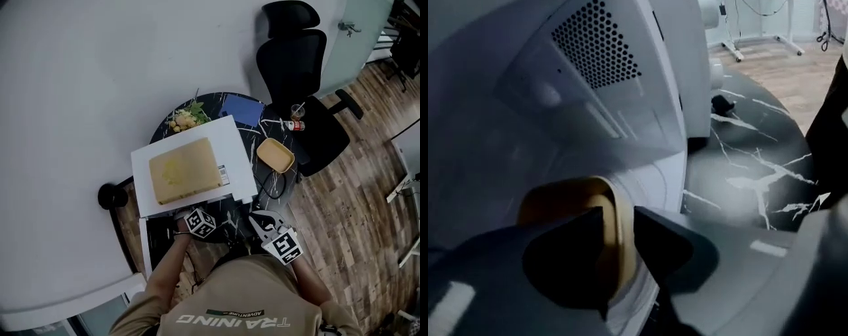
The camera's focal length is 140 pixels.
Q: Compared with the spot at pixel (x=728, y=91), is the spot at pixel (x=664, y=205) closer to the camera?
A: Yes.
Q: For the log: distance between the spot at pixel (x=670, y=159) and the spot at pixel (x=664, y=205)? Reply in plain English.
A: Straight-line distance, the spot at pixel (x=670, y=159) to the spot at pixel (x=664, y=205): 0.054m.
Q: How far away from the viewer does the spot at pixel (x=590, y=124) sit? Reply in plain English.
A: Along the camera's viewing axis, the spot at pixel (x=590, y=124) is 0.145m out.
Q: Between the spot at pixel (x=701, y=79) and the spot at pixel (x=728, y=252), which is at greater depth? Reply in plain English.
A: Measured from the camera, the farther of the spot at pixel (x=701, y=79) and the spot at pixel (x=728, y=252) is the spot at pixel (x=728, y=252).
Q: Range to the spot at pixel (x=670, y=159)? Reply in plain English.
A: The range from the camera to the spot at pixel (x=670, y=159) is 0.163m.
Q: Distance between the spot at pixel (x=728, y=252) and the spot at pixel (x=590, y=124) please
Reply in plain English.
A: The vector from the spot at pixel (x=728, y=252) to the spot at pixel (x=590, y=124) has a length of 0.224m.
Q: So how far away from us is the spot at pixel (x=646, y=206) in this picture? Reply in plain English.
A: The spot at pixel (x=646, y=206) lies at roughly 0.154m from the camera.
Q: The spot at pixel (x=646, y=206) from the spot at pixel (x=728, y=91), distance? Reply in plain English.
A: The spot at pixel (x=728, y=91) lies at a distance from the spot at pixel (x=646, y=206) of about 0.266m.
